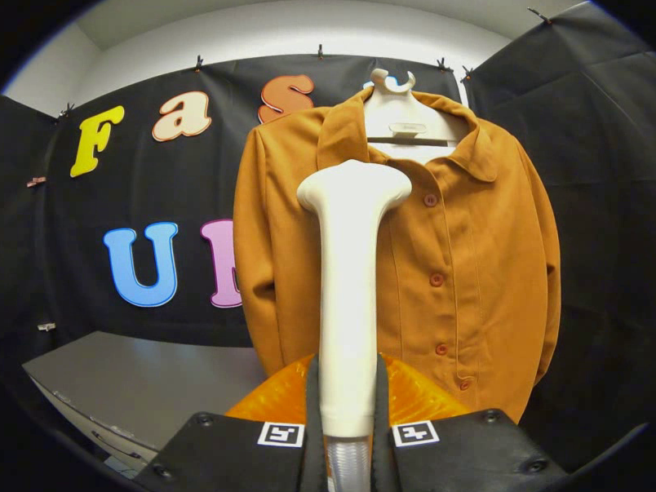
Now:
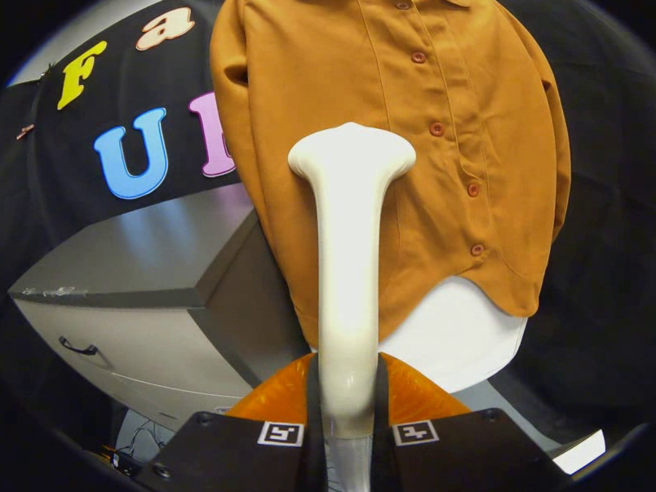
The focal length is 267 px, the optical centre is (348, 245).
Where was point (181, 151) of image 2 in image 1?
[190, 277]
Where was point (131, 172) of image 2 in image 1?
[140, 281]
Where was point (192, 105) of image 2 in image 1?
[204, 230]
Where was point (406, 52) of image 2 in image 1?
[430, 270]
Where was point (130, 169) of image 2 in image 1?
[139, 277]
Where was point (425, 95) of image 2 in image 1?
[442, 315]
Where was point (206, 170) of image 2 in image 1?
[215, 301]
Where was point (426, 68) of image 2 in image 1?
[446, 287]
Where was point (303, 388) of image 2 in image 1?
on the gripper
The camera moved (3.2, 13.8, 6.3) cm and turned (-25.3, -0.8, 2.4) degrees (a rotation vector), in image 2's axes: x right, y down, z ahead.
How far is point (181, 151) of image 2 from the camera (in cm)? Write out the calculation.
Match in image 1: (190, 277)
Lens distortion: too large to triangulate
Depth ≈ 67.9 cm
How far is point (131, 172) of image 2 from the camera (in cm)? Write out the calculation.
Match in image 1: (140, 281)
Lens distortion: too large to triangulate
Depth ≈ 65.1 cm
